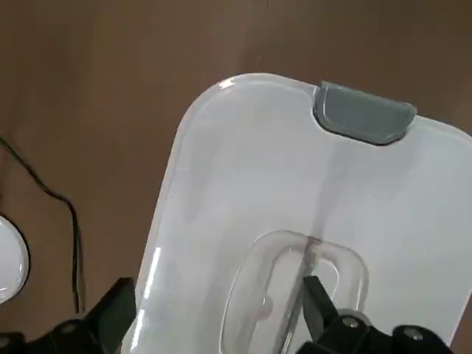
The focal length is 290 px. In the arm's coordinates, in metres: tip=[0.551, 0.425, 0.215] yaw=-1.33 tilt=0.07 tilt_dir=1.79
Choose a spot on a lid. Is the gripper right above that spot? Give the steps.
Lid: at (254, 171)
Going straight down, the gripper lands at: (230, 243)
Gap right in the image ≈ 0.017 m
Gap up in the image ≈ 0.053 m
Image right, in the arm's axes = (cos(yaw), sin(yaw)) = (cos(-1.33), sin(-1.33)) = (0.238, -0.971)
Image up, in the arm's axes = (-sin(yaw), cos(yaw)) = (0.971, 0.238)
Move = gap right × image right + gap up × image up = 0.017 × (0.238, -0.971) + 0.053 × (0.971, 0.238) = (0.056, -0.004) m
Goal = tip + move = (0.551, 0.425) + (0.056, -0.004) = (0.607, 0.421) m
Distance to move = √(0.056² + (-0.004)²) = 0.056 m
Lined up (within 0.02 m)? 0.056 ≥ 0.02, so no
